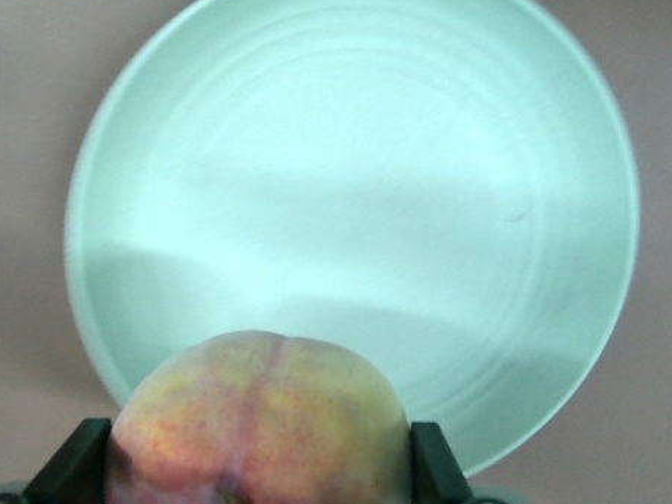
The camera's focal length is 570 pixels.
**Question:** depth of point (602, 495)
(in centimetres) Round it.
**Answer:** Point (602, 495) sits about 30 cm away.

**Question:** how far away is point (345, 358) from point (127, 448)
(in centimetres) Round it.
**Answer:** I get 6 cm.

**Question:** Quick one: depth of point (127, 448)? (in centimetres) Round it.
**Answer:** 13 cm or so.

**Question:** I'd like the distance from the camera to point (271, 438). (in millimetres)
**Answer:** About 130 mm.

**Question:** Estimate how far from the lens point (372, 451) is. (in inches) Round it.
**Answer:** About 5 in from the camera.

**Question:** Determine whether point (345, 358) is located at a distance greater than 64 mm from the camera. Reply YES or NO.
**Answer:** YES

